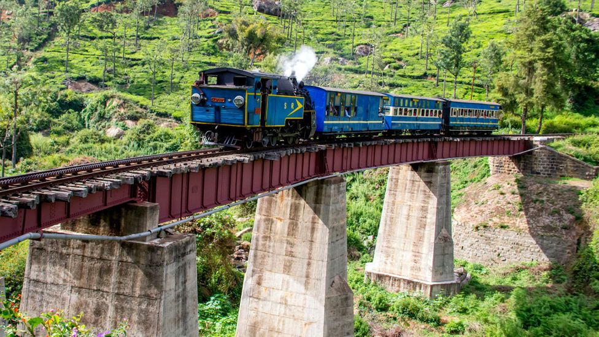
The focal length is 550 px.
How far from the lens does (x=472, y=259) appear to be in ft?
143

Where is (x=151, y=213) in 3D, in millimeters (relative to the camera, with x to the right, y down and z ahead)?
(-3671, 1130, 13609)

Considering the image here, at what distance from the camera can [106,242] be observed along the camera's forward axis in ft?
44.1

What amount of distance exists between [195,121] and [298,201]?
729cm

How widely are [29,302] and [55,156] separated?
41.2m

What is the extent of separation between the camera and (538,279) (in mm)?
37750

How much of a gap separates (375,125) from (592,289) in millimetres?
16877

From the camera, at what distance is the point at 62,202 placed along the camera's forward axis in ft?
37.3

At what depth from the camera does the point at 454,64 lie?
7069 centimetres

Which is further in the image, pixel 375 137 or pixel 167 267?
pixel 375 137

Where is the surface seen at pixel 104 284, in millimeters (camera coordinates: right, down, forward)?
(-4781, 2837, 13383)

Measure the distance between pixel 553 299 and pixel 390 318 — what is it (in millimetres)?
9349

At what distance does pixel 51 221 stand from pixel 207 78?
36.4 feet

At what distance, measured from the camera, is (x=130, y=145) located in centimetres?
5806

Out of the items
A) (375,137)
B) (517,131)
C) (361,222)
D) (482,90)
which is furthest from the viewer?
(482,90)

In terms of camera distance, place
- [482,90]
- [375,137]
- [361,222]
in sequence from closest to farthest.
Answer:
[375,137] → [361,222] → [482,90]

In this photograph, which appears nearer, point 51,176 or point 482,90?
point 51,176

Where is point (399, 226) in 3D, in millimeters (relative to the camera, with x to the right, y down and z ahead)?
(6677, 3879, 36406)

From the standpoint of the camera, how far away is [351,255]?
139 feet

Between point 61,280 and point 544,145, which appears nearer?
point 61,280

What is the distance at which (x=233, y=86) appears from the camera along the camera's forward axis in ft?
65.8

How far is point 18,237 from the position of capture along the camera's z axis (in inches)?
403

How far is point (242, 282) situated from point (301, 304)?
8612 mm
